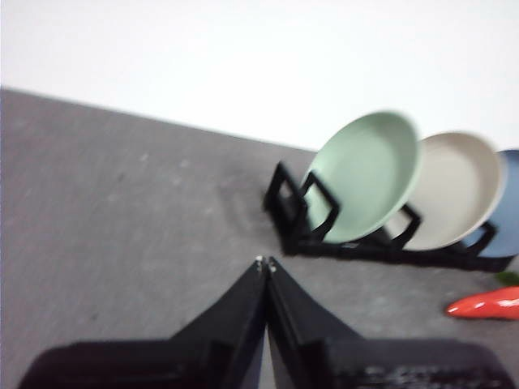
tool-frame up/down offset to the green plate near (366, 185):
9.7 cm down
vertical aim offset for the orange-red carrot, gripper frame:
22.1 cm down
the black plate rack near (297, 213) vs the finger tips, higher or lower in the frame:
higher
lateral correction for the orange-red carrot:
right
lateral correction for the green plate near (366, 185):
14.2 cm to the right
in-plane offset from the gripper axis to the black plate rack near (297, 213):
3.9 cm to the right, 11.0 cm down
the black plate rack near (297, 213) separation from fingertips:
32.8 cm
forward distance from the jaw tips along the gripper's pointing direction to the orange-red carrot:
27.2 cm
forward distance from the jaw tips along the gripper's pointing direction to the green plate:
37.3 cm
